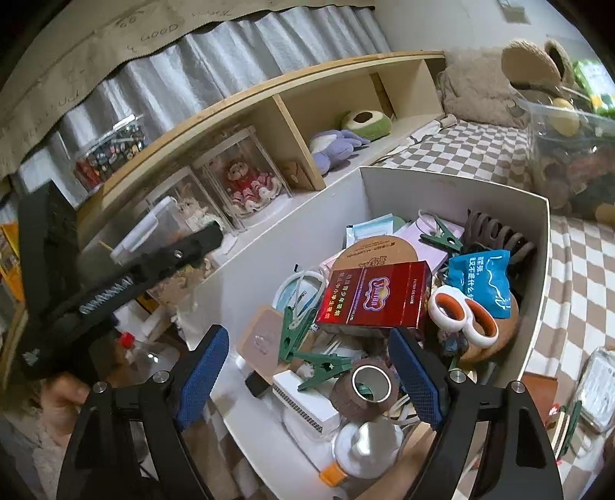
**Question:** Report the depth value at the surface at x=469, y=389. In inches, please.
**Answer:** Approximately 2.4 inches

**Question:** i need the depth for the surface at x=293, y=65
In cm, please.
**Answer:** Approximately 65.5 centimeters

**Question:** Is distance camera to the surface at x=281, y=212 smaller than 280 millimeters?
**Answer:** Nope

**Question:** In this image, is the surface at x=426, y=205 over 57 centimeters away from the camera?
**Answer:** Nope

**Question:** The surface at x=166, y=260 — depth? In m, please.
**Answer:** Approximately 0.126 meters

